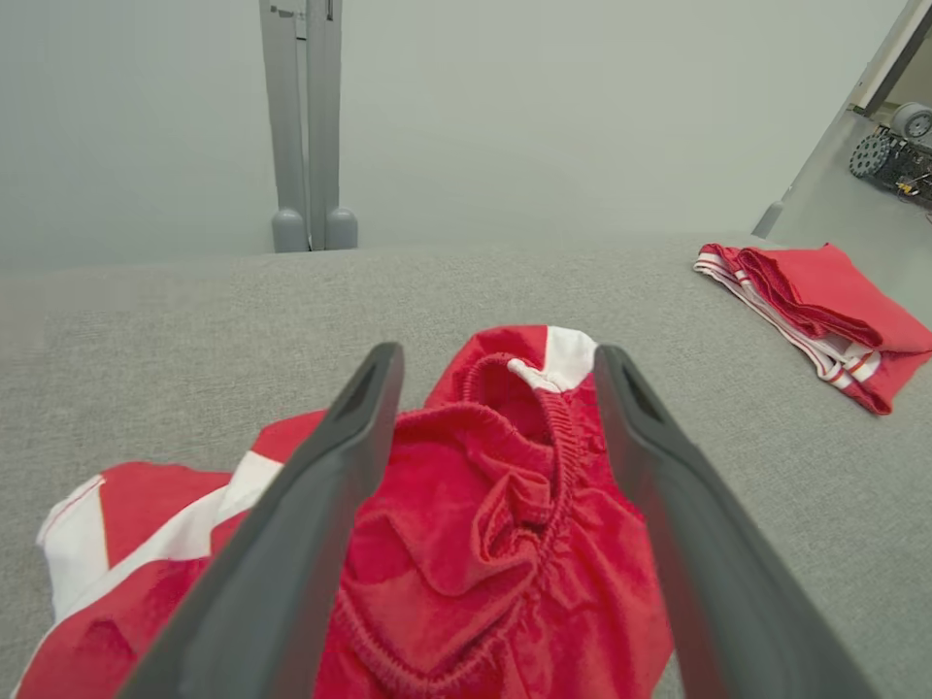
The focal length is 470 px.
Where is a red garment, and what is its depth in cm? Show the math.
Position in the image: (804, 287)
Edges: (753, 247), (907, 380)
Apparent size = √((907 − 753)² + (380 − 247)²) = 203 px
Physical size ≈ 16.8 cm
Distance from the camera = focal length × physical size ÷ apparent size = 470 × 16.8 ÷ 203 = 38.9 cm
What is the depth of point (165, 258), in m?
0.606
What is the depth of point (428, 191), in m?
0.686
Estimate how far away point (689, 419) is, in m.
0.299
